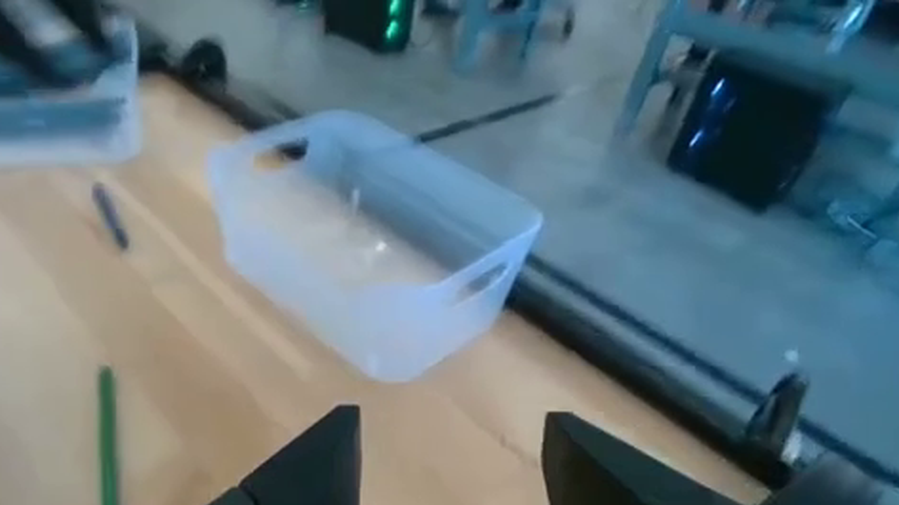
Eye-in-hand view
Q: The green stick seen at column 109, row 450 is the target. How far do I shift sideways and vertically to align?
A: Left: 155 mm / down: 110 mm.
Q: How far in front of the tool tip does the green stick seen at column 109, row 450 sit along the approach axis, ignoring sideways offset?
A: 182 mm.
